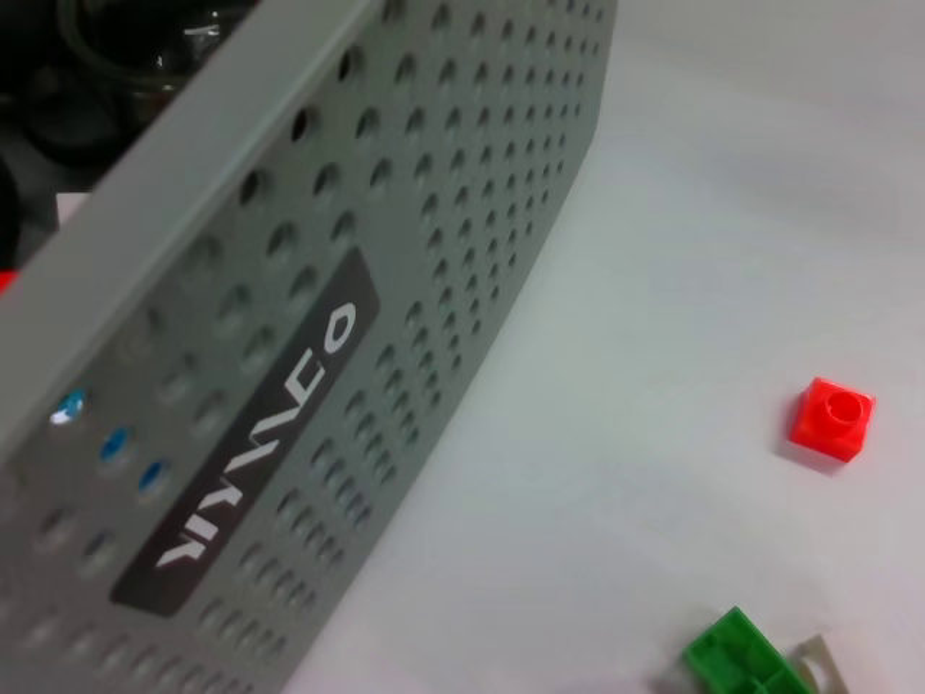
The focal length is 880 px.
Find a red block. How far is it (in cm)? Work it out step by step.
Location: (834, 420)
Opposite edges: (818, 452), (842, 387)
Apparent size = sqrt((842 - 818)^2 + (452 - 387)^2) = 69 px
True size ≈ 1.8 cm
Depth = focal length * true size / apparent size = 880 * 1.8 / 69 = 23.0 cm
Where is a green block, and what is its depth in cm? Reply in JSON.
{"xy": [740, 658], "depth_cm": 20.0}
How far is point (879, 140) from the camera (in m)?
0.267
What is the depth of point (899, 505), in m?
0.221
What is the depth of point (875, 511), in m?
0.221
